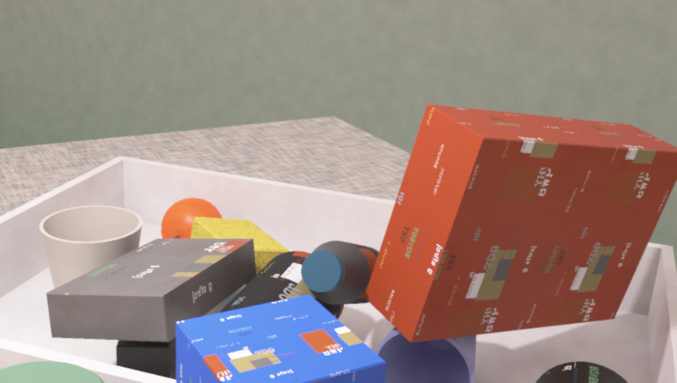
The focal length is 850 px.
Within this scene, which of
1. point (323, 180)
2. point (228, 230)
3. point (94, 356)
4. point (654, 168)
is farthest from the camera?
point (323, 180)

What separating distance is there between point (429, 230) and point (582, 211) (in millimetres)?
131

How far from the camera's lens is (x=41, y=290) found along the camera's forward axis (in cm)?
81.3

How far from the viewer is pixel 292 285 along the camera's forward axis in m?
0.681

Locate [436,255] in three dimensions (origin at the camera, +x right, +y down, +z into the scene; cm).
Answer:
(6.6, 4.3, 57.7)

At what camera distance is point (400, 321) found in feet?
1.989

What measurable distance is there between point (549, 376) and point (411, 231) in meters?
0.140

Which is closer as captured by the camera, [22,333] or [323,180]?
[22,333]

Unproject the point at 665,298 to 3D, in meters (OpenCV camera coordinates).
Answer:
(0.277, 0.090, 0.723)

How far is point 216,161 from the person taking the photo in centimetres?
121.8

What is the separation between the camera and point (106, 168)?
935 mm

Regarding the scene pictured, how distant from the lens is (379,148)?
1.328m

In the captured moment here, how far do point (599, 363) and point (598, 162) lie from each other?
0.217m

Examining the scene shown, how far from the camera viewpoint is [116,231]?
79.4 centimetres

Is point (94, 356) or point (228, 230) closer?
point (94, 356)

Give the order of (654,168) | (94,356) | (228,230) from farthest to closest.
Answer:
(228,230) → (94,356) → (654,168)

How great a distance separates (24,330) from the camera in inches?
29.14

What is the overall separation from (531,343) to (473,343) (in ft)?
0.431

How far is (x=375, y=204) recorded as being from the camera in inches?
34.98

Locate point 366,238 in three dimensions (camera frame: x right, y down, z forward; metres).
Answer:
(0.030, 0.050, 0.904)

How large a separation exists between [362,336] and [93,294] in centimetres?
26.7

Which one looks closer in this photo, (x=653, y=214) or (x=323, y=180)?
(x=653, y=214)

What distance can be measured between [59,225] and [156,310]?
241mm
